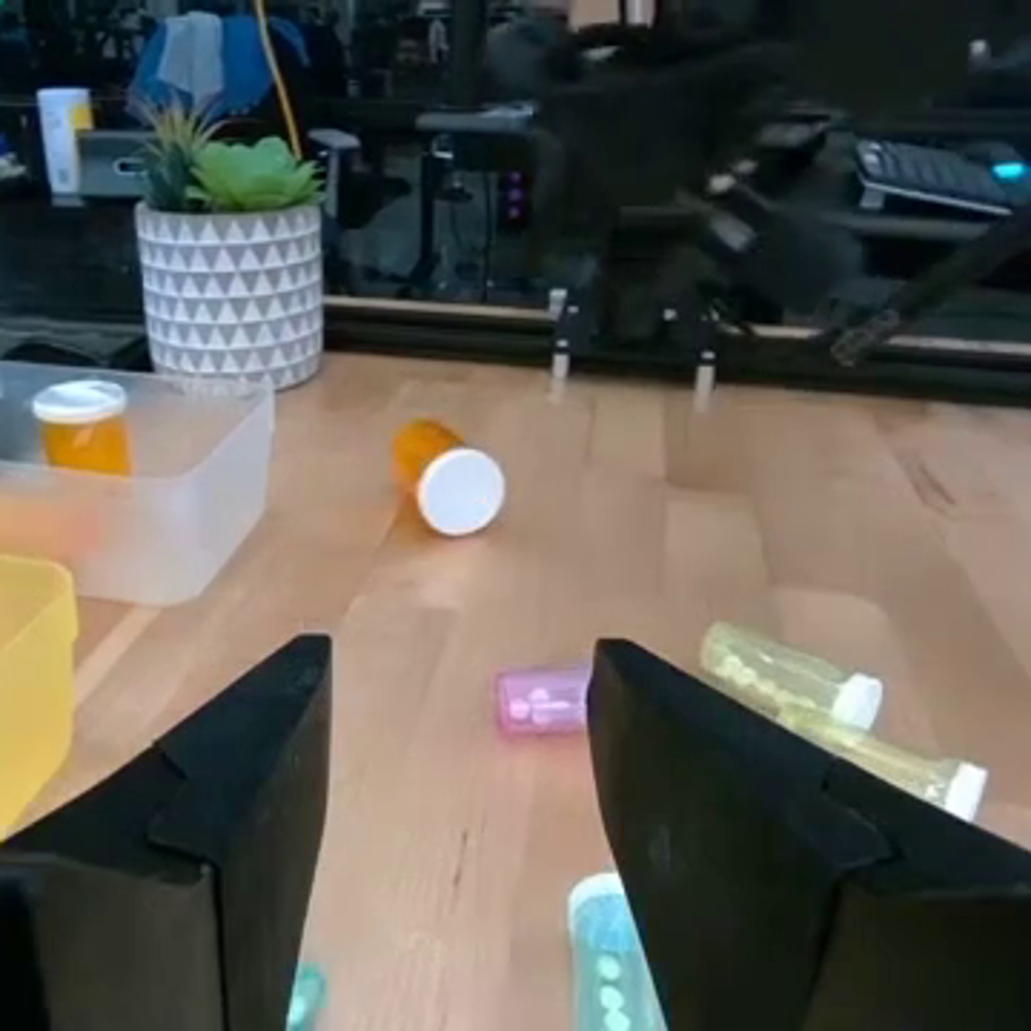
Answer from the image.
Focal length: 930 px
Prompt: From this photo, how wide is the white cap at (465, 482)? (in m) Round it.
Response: 0.05 m.

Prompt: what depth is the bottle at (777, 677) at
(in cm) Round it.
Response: 36 cm.

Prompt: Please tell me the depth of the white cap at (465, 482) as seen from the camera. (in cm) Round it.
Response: 47 cm.

